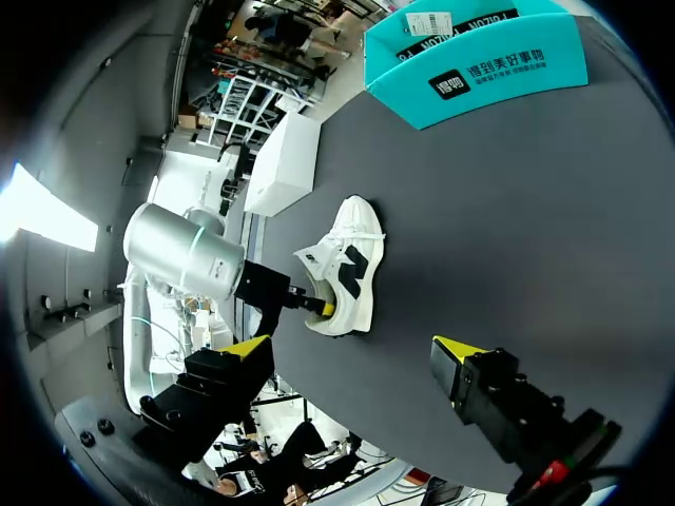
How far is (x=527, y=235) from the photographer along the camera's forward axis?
0.764 ft

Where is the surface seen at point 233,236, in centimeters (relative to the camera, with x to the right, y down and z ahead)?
(-108.1, -20.8, 180.4)

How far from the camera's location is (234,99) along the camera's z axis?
2.56 m

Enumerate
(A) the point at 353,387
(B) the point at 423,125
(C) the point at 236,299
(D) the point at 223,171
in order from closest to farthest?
(B) the point at 423,125 < (A) the point at 353,387 < (C) the point at 236,299 < (D) the point at 223,171

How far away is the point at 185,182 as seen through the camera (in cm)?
356.8

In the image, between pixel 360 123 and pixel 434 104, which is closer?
pixel 434 104

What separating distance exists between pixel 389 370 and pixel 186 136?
5.83m

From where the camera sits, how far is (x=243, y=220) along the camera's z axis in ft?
5.14

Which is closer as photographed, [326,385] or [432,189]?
[432,189]

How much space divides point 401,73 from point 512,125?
0.652ft

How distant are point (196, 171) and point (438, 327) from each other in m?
5.34

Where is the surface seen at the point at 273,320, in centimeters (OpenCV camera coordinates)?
(-12.2, 9.6, 32.0)

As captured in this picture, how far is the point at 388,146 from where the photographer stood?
45.7 cm

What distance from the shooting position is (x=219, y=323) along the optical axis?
3.87 metres

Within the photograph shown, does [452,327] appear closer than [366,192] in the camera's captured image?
Yes

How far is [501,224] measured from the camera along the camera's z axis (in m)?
0.27

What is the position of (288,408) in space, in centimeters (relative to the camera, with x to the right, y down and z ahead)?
(-85.4, 198.8, 238.0)

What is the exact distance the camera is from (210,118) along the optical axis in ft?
10.15

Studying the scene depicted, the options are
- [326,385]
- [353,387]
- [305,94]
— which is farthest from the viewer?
[305,94]

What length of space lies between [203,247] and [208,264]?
0.080 ft

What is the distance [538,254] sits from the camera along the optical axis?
0.22m

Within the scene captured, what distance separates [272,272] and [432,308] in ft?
0.86

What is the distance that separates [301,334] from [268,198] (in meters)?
0.49
